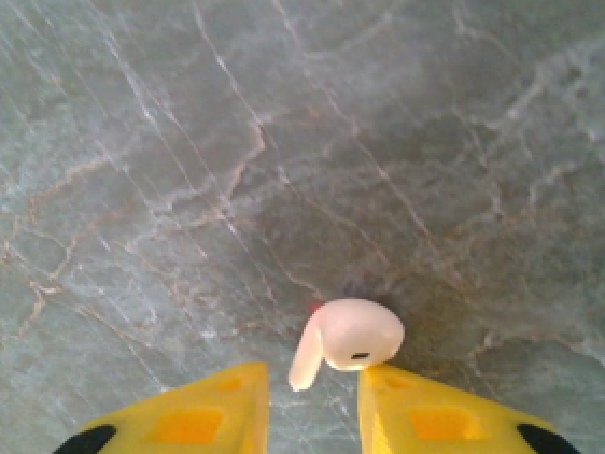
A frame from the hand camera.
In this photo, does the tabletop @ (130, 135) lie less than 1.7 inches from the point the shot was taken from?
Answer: No.
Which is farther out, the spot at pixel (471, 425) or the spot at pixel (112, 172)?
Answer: Probably the spot at pixel (112, 172).
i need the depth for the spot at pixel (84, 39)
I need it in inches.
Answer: The depth is 3.2 inches.
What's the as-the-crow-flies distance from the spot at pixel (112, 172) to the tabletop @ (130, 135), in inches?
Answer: approx 0.5 inches
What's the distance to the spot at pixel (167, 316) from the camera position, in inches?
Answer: About 4.5 inches.
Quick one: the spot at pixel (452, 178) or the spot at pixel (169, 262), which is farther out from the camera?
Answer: Looks like the spot at pixel (169, 262).
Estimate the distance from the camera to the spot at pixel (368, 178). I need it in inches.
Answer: It's about 2.8 inches away.
